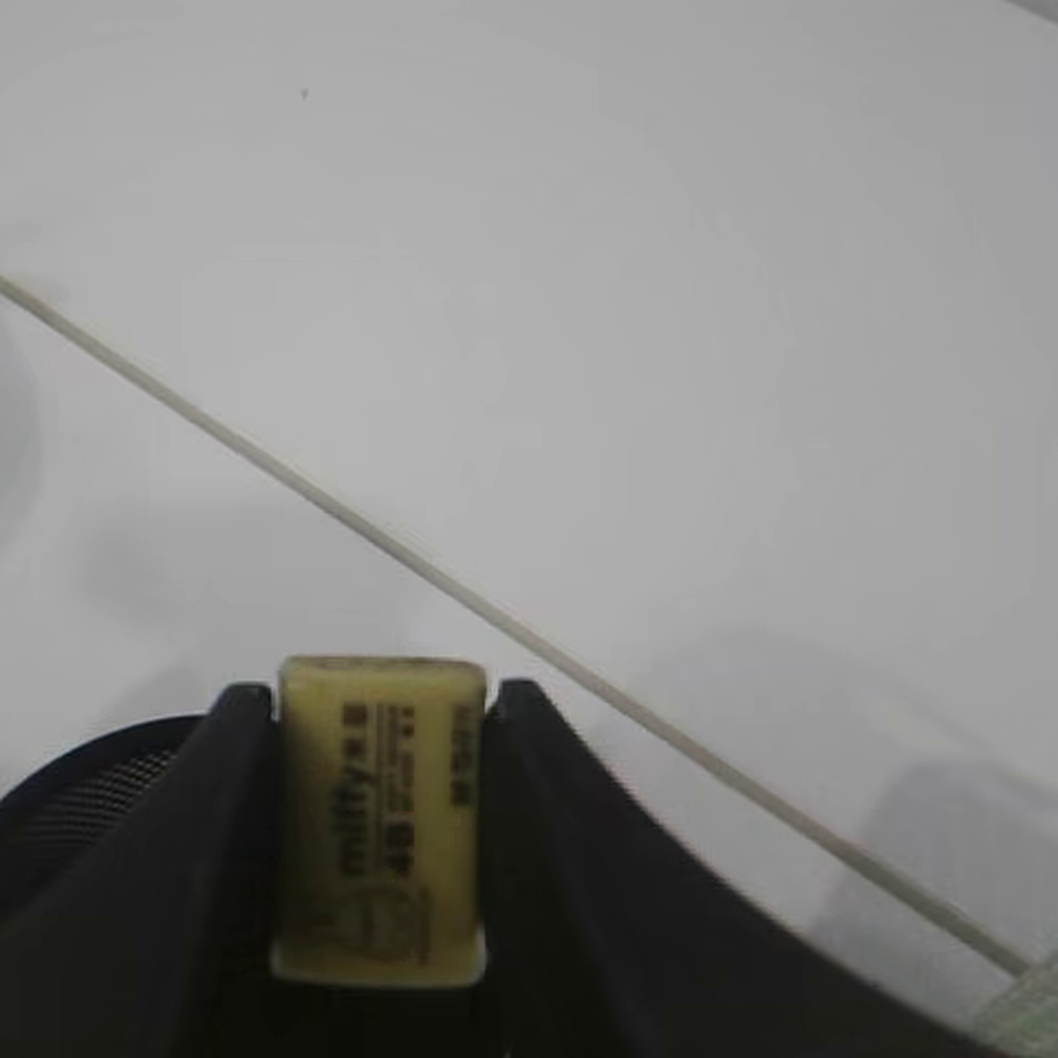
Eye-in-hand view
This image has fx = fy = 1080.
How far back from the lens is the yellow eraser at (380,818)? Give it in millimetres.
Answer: 110 mm from the camera.
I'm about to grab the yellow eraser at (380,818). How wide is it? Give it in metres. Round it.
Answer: 0.02 m wide.
